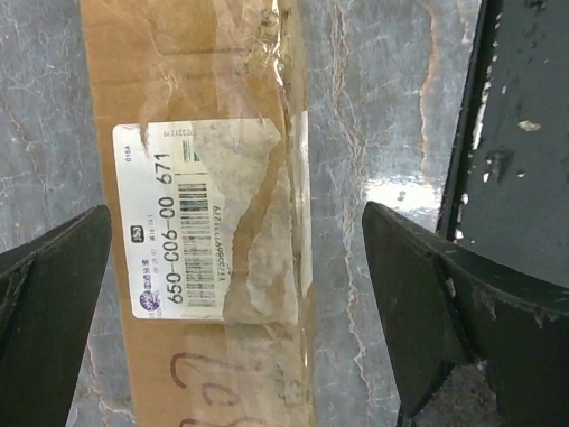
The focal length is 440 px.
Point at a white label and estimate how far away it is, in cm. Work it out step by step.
Position in the image: (171, 200)
Edges: (171, 122), (174, 318)
Span in the image = √((174 − 171)² + (318 − 122)²) = 196 px
Physical span ≈ 7.4 cm
Distance = focal length × physical span / span in the image = 440 × 7.4 / 196 = 16.6 cm
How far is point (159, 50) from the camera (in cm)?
15.1
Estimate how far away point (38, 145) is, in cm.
24.0
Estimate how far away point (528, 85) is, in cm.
20.2
